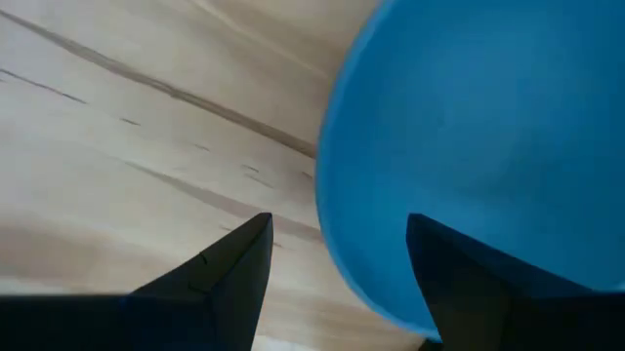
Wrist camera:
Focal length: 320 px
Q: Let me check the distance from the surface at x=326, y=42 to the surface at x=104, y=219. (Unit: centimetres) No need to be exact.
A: 15
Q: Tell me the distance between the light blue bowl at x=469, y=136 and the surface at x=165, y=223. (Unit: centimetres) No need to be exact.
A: 17
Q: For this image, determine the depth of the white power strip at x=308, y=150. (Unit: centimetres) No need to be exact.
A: not in frame
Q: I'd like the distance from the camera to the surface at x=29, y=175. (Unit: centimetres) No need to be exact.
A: 15
